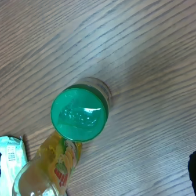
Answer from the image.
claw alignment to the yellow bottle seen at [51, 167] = Left 5.7 centimetres and down 10.6 centimetres.
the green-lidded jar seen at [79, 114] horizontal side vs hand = Left.
